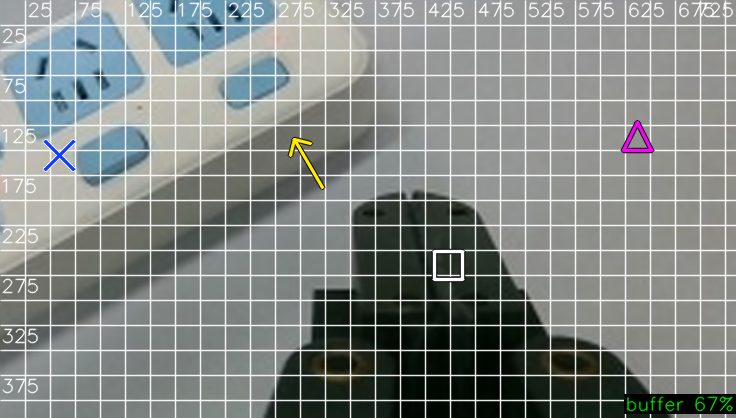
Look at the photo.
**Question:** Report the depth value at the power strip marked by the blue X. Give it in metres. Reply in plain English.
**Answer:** 0.184 meters or so.

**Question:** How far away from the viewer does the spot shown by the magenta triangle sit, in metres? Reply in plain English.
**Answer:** The camera is 0.210 meters from the spot shown by the magenta triangle.

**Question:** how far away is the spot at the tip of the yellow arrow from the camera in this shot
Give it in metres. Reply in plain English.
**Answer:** 0.194 meters, roughly.

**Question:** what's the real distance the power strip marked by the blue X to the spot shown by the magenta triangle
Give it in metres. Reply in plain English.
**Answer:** I'd say 0.165 meters.

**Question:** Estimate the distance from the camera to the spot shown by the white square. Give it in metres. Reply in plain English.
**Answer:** 0.091 meters or so.

